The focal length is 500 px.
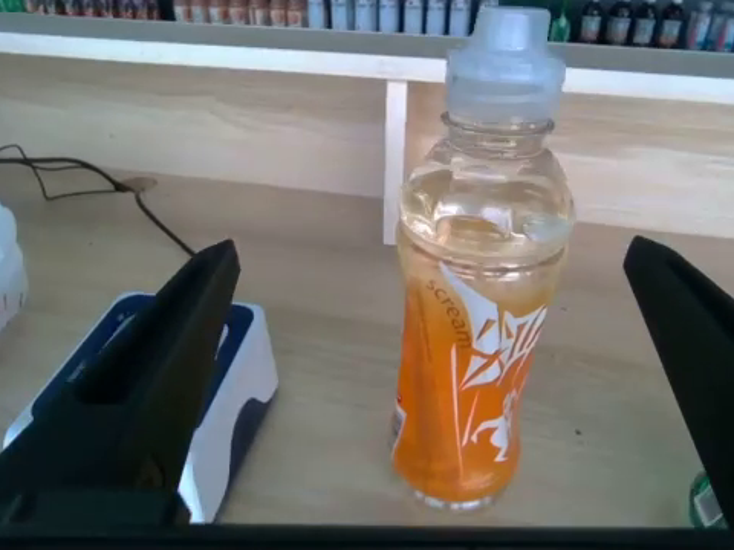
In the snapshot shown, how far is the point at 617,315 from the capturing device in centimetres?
37.3

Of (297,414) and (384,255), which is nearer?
(297,414)

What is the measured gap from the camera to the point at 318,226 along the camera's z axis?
484 millimetres

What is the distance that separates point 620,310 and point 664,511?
166 mm

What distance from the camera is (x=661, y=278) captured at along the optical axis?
105 millimetres

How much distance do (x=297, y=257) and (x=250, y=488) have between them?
0.217 meters

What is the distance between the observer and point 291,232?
477 millimetres

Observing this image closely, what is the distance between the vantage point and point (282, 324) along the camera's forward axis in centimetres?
38.2

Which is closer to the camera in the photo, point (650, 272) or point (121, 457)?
point (121, 457)

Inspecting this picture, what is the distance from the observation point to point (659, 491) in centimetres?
25.9

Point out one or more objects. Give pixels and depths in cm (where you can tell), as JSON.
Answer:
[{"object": "orange bottle", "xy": [482, 361], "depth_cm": 19.1}, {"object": "scanner", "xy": [213, 397]}]

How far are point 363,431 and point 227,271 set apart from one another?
208 millimetres

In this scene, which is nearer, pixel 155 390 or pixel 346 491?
pixel 155 390

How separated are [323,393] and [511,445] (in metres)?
0.134

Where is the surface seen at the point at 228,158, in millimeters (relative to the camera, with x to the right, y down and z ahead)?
(-150, -128, 556)

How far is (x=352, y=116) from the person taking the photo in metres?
0.480

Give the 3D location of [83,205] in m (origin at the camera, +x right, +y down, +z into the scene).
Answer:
(-0.301, -0.074, 0.549)

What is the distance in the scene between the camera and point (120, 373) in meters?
0.085
